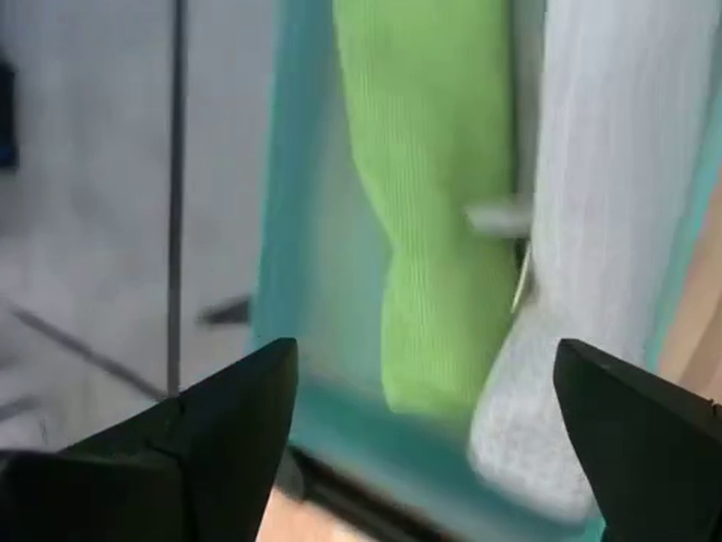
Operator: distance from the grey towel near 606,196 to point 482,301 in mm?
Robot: 73 mm
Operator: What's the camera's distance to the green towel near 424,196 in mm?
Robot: 218 mm, roughly.
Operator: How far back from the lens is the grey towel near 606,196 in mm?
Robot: 158 mm.
